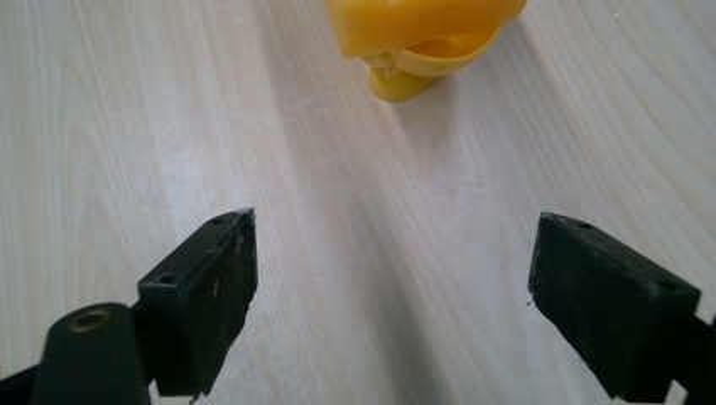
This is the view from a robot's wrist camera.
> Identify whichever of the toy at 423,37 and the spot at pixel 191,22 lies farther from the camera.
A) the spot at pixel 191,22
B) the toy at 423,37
A) the spot at pixel 191,22
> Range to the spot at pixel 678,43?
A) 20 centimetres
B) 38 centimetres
A) 20 centimetres
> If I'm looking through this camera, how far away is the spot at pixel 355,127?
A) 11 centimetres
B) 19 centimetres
B) 19 centimetres
